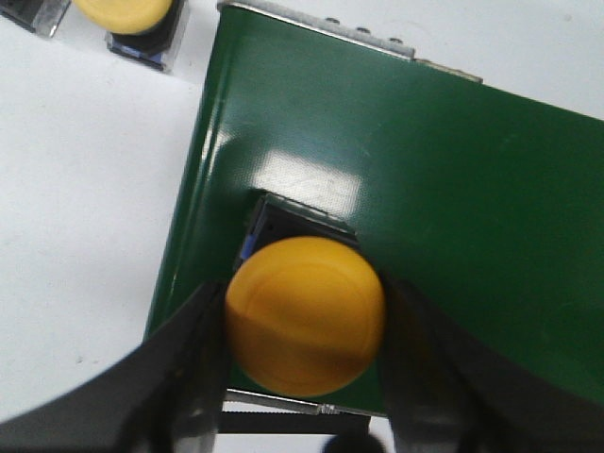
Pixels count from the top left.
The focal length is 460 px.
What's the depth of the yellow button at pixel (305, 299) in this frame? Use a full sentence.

The estimated depth of the yellow button at pixel (305, 299) from the camera is 112 millimeters.

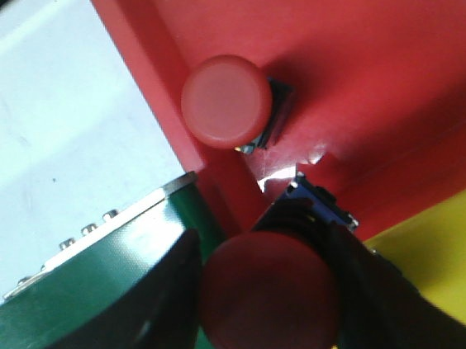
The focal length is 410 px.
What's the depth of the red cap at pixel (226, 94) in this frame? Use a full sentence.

The estimated depth of the red cap at pixel (226, 94) from the camera is 165 millimeters.

